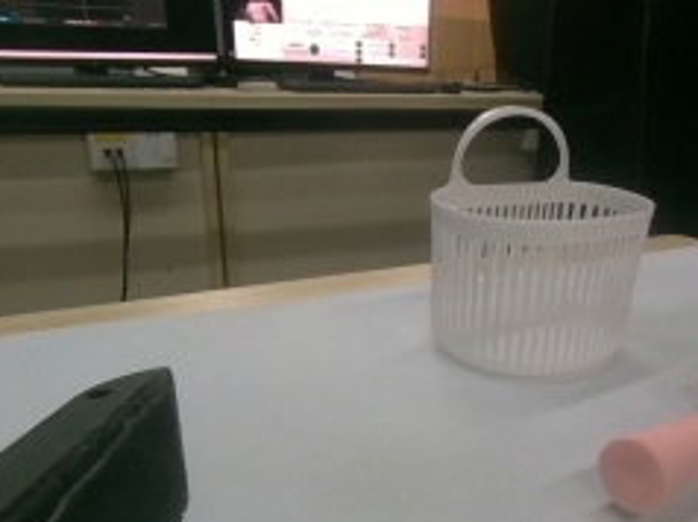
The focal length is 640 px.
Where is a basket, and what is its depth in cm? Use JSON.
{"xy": [535, 241], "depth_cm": 32.5}
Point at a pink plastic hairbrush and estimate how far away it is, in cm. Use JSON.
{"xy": [652, 461], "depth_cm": 24.0}
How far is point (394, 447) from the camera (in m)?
0.299
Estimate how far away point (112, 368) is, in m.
0.356
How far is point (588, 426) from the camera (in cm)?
32.4
